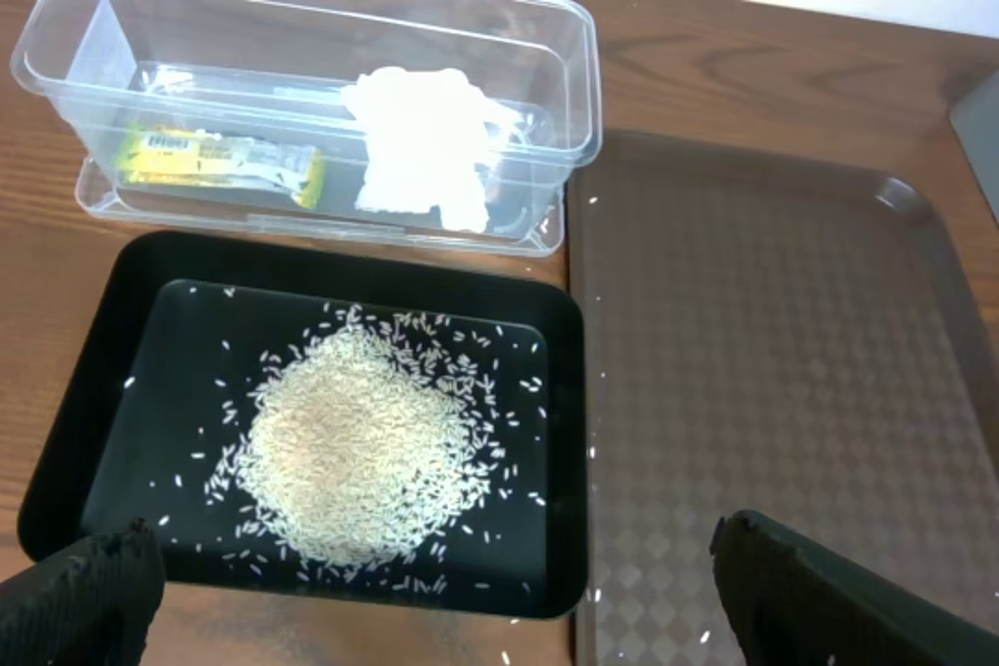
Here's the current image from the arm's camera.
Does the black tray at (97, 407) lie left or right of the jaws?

Looks like left.

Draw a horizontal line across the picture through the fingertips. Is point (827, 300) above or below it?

In the picture, point (827, 300) is above the fingertips.

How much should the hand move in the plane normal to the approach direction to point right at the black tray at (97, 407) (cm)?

Move 18.3 cm to the left and 10.7 cm down.

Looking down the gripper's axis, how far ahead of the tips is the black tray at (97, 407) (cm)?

The black tray at (97, 407) is 20.3 cm ahead.

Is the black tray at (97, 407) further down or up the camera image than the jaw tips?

The black tray at (97, 407) is further up in the camera image.

